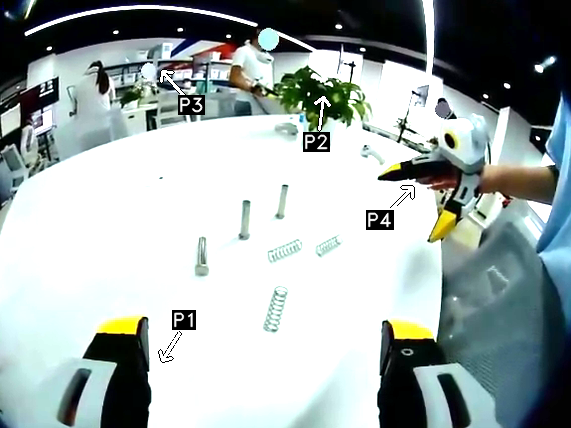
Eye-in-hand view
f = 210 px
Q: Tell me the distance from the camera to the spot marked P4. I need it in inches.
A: 25.2 inches
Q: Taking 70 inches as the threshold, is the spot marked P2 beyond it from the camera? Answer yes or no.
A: no
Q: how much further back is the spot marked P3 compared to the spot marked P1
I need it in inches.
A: 144.0 inches
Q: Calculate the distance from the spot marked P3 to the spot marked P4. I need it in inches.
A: 235.8 inches
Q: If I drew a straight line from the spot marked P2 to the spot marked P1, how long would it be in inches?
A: 33.6 inches
